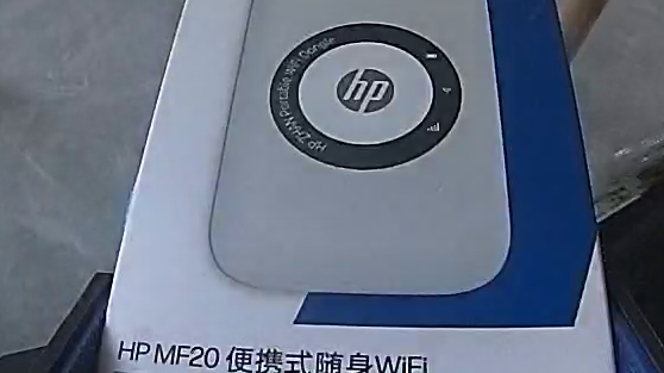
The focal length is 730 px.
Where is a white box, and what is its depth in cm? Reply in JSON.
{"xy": [357, 265], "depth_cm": 10.1}
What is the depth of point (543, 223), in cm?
10.6
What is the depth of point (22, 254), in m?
0.624
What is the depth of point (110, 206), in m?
0.662
